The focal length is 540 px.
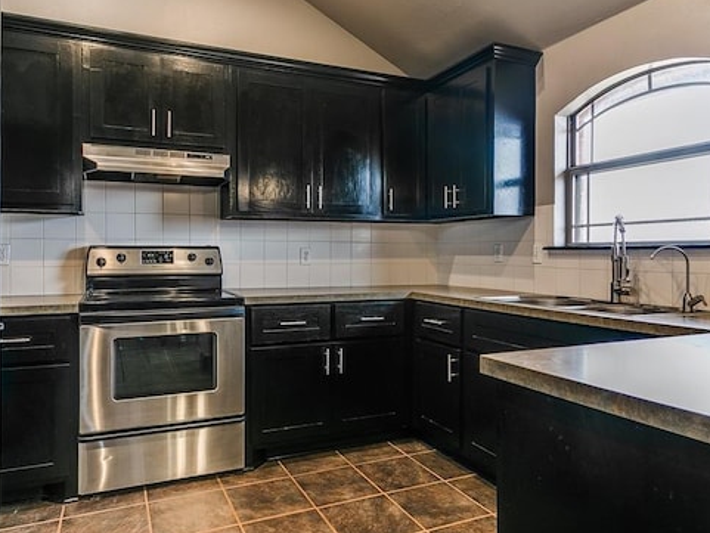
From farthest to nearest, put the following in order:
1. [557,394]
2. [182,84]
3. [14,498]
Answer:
[182,84] > [14,498] > [557,394]

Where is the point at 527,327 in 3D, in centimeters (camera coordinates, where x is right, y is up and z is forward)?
(78, -27, 247)

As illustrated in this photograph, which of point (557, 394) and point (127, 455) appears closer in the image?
point (557, 394)

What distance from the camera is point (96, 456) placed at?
258 cm

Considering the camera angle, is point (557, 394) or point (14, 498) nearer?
point (557, 394)

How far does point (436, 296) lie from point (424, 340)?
29cm

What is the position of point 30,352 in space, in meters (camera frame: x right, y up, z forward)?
(-1.50, -0.39, 2.46)

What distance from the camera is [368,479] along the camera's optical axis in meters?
2.79

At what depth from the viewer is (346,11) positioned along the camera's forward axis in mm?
3489

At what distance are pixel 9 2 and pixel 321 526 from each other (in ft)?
10.3

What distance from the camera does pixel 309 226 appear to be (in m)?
3.69

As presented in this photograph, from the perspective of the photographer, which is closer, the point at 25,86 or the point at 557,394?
the point at 557,394

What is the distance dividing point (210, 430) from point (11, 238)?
1534 millimetres

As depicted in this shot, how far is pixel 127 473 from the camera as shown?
8.64 feet

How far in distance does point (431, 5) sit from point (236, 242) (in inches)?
73.8

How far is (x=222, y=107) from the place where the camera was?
3.08 meters

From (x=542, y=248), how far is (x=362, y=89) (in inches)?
60.0

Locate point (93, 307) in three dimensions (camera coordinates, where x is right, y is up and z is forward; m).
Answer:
(-1.26, -0.20, 2.56)

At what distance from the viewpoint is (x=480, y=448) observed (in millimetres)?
2774

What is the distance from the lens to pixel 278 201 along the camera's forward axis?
3.25 metres

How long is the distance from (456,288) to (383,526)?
5.79ft

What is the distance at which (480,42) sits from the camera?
3.27 m

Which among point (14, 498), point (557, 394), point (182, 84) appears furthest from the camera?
point (182, 84)
